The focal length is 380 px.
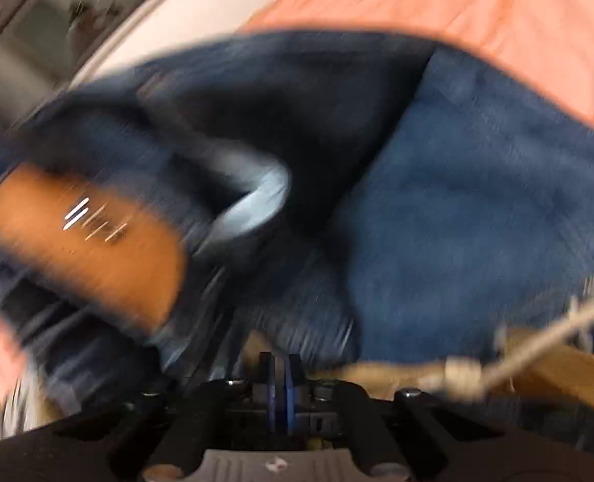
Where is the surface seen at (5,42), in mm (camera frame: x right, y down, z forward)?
(-1278, -937, 1182)

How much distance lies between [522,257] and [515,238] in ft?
0.04

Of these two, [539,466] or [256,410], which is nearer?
[539,466]

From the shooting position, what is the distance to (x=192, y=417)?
7.3 cm

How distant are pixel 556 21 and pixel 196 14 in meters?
1.54

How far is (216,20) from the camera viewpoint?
1462 millimetres

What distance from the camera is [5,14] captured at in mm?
985

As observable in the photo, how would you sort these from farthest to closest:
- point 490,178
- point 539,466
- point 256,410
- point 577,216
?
point 490,178, point 577,216, point 256,410, point 539,466

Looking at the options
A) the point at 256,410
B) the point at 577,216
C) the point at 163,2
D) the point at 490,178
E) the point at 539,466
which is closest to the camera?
the point at 539,466

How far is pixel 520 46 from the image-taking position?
11.35 inches

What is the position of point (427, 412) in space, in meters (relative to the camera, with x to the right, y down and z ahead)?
(0.029, 0.037, 0.076)

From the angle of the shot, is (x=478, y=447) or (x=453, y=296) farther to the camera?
(x=453, y=296)

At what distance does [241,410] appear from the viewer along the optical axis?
0.09 metres

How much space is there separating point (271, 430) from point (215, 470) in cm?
3.4

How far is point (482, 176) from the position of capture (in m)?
0.24

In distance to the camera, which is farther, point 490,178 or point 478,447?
point 490,178

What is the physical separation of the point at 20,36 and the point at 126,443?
1914mm

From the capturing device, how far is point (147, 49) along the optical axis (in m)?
1.42

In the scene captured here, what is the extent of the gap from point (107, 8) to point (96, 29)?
0.354 feet

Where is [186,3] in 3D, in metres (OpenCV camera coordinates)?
(-0.460, -1.038, 1.388)

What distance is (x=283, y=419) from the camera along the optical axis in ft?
0.28

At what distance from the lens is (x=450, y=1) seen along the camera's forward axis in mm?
393

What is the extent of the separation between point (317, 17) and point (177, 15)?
115.8cm
